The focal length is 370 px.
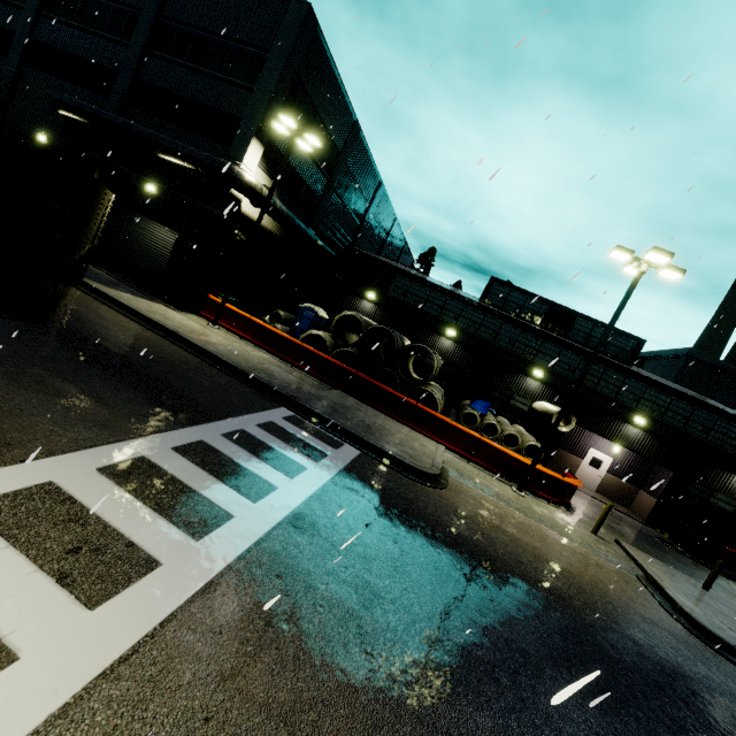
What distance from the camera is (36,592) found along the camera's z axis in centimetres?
334

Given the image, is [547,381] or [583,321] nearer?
[547,381]

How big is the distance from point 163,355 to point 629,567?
16.3 metres

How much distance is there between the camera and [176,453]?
647 cm

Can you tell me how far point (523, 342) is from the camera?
23406 mm

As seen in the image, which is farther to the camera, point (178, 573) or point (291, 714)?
point (178, 573)

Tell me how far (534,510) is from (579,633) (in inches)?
262

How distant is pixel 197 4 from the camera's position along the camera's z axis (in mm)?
18094

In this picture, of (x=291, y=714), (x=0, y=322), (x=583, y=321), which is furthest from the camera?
(x=583, y=321)

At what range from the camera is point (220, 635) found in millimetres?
3752

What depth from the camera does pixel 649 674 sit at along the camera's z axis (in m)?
6.75

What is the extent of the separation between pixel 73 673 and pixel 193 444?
434cm

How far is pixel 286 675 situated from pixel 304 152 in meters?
23.5

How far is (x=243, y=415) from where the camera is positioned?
31.1 feet

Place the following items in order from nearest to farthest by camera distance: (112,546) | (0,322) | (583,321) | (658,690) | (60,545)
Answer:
(60,545)
(112,546)
(658,690)
(0,322)
(583,321)

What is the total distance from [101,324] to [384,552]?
1054 centimetres

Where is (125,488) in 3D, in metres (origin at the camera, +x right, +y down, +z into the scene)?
(-3.36, 1.67, 5.11)

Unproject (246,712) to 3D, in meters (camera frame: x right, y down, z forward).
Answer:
(-1.06, 3.01, 3.21)

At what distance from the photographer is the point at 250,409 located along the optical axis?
10.1 meters

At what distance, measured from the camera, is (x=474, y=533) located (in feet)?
30.1

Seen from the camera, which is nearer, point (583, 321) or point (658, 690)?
point (658, 690)

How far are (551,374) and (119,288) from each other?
23479 millimetres

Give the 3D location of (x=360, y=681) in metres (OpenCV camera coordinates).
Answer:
(-0.08, 3.39, 3.98)
